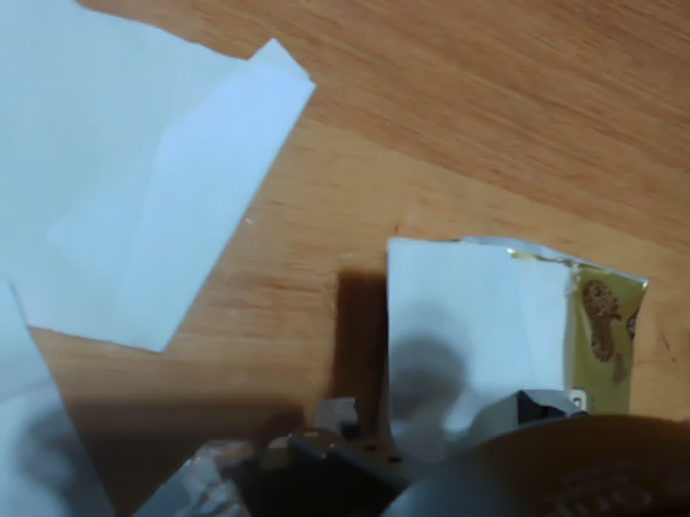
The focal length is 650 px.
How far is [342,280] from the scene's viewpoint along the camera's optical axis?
0.269 m

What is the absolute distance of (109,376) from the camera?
234 mm

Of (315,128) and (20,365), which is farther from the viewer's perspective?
(315,128)

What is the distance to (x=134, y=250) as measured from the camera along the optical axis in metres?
0.238

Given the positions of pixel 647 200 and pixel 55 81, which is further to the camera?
pixel 647 200

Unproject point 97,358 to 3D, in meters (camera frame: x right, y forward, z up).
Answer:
(-0.089, 0.232, -0.036)

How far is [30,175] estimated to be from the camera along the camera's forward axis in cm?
22.7

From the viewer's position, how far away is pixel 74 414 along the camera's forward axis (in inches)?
8.99

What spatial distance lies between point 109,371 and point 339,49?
6.22 inches

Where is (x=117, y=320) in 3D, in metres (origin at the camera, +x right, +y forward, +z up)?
(-0.083, 0.235, -0.023)

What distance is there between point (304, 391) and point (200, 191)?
8.9 centimetres

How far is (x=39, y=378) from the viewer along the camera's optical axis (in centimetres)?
22.4

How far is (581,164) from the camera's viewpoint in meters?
0.317

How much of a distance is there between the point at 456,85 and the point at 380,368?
0.130 m

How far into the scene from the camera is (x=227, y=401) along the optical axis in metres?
0.249

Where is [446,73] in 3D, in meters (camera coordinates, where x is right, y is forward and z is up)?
(0.045, 0.292, 0.082)

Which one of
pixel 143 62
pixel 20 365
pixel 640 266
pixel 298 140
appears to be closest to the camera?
pixel 20 365

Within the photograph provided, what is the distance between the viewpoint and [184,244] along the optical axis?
245 millimetres

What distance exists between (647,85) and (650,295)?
105 millimetres

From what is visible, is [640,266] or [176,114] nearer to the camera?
[176,114]

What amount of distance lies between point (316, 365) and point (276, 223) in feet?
0.196

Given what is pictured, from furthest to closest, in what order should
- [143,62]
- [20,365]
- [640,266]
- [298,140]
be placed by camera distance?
1. [640,266]
2. [298,140]
3. [143,62]
4. [20,365]
